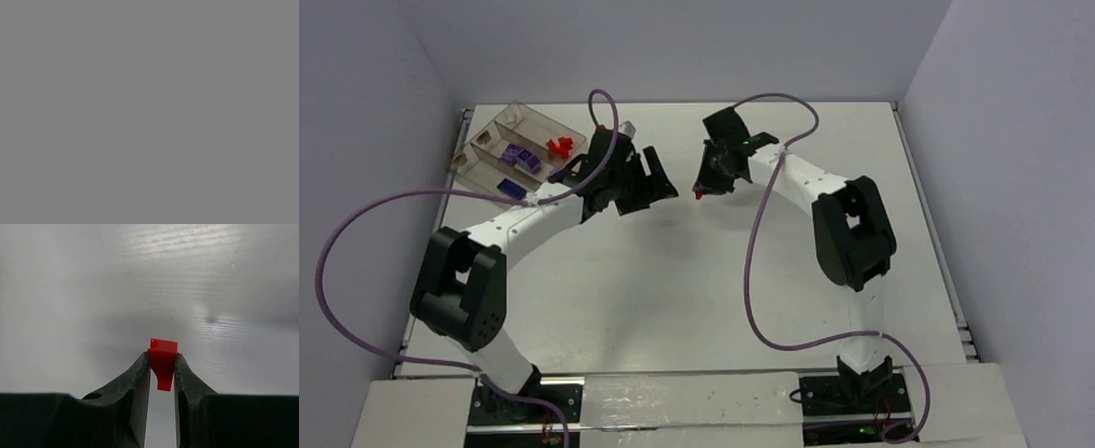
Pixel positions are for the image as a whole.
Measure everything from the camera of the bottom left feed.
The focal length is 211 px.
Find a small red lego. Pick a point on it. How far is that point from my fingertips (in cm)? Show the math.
Where the fingertips would meet: at (162, 357), depth ≈ 14.9 cm
Small red lego: at (164, 361), depth ≈ 14.4 cm
Forward = object depth − fingertip depth = 14.4 − 14.9 = -0.5 cm
Right of the fingertips ≈ 0.1 cm
Down from the fingertips ≈ 0.1 cm
Distance = √(forward² + right² + down²) = √((-0.5)² + 0.1² + 0.1²) = 0.5 cm
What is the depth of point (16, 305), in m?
0.32
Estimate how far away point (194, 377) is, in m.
0.10
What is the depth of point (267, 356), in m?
0.19
